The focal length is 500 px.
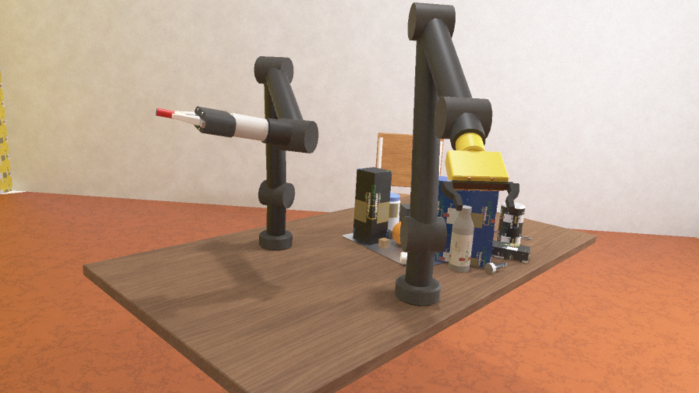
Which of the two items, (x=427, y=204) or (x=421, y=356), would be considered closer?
(x=427, y=204)

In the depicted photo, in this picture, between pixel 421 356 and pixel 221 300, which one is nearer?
pixel 221 300

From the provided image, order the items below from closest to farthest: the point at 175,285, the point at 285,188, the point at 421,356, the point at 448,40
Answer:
the point at 448,40, the point at 175,285, the point at 285,188, the point at 421,356

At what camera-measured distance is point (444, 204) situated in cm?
126.6

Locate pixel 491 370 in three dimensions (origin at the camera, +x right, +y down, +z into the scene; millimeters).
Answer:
(602, 742, 2130)

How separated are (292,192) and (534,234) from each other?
0.79m

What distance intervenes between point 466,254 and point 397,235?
21.9cm

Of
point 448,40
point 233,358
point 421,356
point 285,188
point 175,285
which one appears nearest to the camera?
point 233,358

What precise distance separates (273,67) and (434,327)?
0.69 m

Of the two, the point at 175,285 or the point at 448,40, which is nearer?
the point at 448,40

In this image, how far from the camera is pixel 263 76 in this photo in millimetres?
1204

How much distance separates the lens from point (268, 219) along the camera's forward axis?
4.319ft

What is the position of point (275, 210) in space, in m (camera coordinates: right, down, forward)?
(-0.192, 0.038, 1.304)

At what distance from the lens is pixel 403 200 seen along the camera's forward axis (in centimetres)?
195.6

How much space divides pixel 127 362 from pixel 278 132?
1523 millimetres

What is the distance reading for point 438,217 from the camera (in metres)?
1.04

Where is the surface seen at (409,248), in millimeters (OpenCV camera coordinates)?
(121, 106, 1019)

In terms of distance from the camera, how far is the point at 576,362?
7.312 feet

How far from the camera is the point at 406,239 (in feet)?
3.33

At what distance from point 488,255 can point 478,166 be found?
551 mm

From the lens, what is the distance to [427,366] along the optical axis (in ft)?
7.02

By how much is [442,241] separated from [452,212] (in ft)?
0.86

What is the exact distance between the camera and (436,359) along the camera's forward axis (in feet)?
7.19
